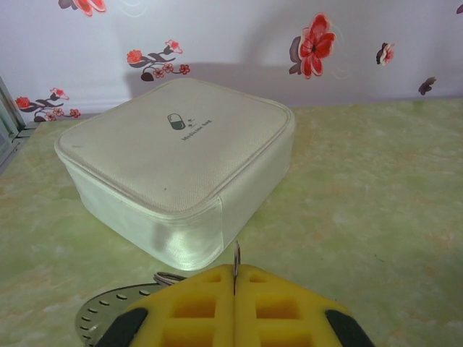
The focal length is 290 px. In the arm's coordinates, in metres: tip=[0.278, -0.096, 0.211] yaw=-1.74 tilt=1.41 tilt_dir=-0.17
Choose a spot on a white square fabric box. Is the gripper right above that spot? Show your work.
White square fabric box: pixel (176, 166)
Where the gripper would land: below the image
Error right in the image ≈ -0.063 m
Error up in the image ≈ 0.182 m
Image right, in the arm's axes = (cos(yaw), sin(yaw)) = (cos(-1.74), sin(-1.74)) = (-0.168, -0.986)
Image up, in the arm's axes = (-sin(yaw), cos(yaw)) = (0.986, -0.168)
Move = error right × image right + error up × image up = -0.063 × (-0.168, -0.986) + 0.182 × (0.986, -0.168) = (0.190, 0.032) m
Goal = tip + move = (0.278, -0.096) + (0.190, 0.032) = (0.468, -0.064) m
Length of the move = √(0.190² + 0.032²) = 0.193 m
Lined up (within 0.02 m)? 0.193 ≥ 0.02, so no
